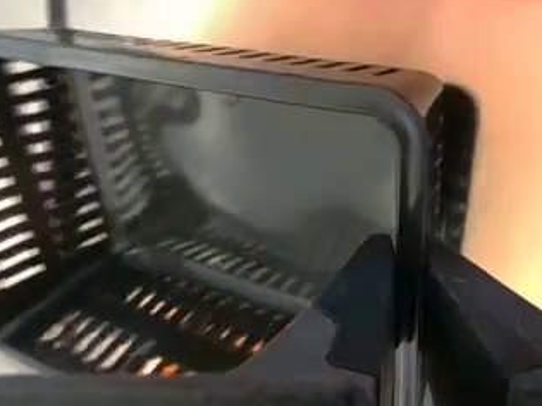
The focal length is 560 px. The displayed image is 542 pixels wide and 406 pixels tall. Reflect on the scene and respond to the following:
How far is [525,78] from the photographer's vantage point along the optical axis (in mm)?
173

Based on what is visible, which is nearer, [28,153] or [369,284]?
[369,284]

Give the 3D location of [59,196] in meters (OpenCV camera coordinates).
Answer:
(-0.077, -0.003, 0.219)

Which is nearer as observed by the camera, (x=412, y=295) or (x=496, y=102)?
(x=412, y=295)

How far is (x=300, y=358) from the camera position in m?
0.063

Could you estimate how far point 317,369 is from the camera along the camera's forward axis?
0.197ft

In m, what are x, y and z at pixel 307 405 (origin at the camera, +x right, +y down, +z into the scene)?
(0.002, 0.013, 0.035)

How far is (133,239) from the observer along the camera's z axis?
0.236m

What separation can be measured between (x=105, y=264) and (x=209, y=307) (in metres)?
0.051

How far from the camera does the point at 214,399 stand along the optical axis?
3.6 cm

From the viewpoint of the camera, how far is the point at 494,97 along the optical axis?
180 millimetres

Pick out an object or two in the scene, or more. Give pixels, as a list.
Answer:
- black basket (169,207)

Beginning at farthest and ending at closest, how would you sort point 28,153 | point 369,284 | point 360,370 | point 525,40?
point 28,153
point 525,40
point 369,284
point 360,370

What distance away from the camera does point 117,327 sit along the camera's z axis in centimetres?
21.0

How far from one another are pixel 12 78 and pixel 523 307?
0.181 m

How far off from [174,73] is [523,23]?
0.395 feet

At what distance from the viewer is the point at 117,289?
0.225m

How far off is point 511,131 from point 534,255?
45 millimetres
